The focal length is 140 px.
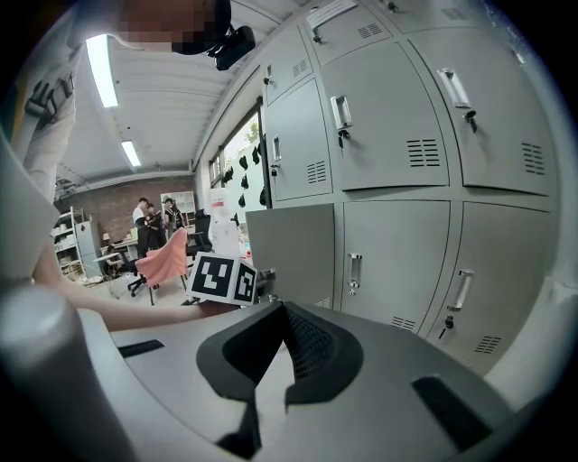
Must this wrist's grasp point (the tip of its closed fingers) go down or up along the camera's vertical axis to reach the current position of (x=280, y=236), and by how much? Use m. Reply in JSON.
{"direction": "up", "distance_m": 0.046}

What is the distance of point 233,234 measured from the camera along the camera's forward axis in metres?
1.818

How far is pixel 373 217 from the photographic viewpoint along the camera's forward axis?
1.006 ft

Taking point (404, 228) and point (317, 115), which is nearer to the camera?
point (404, 228)

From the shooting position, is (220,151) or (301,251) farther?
(220,151)

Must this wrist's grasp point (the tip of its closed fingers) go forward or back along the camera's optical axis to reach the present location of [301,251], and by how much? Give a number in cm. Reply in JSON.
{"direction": "forward", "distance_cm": 23.8}

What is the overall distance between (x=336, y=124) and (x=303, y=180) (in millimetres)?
196

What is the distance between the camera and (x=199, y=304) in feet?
0.558

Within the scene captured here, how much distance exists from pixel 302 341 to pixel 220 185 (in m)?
3.562

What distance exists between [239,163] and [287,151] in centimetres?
213.2

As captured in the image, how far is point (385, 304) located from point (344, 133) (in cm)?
47.0

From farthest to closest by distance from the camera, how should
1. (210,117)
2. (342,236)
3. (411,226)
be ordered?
1. (210,117)
2. (342,236)
3. (411,226)

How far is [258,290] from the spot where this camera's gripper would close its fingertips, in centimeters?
17.1

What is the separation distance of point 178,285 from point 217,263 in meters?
2.492

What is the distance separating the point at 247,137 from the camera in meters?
1.965

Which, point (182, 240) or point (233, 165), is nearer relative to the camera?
point (182, 240)

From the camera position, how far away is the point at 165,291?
1708mm

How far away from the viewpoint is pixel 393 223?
274mm

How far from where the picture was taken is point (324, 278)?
407 millimetres

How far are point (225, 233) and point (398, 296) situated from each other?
1.840m

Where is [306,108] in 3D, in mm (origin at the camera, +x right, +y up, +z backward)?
(67, 421, -363)

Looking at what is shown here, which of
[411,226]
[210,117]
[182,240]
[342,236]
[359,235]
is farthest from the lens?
[210,117]

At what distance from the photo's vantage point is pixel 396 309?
11.30 inches

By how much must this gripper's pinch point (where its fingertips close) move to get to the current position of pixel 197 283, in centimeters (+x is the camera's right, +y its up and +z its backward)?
(-11.4, -1.5, -5.5)

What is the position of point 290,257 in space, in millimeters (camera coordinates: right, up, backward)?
(9, -58, -330)

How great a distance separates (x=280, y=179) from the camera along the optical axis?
52.2cm

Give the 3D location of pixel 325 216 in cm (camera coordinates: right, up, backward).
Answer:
(10.9, 5.0, -37.2)
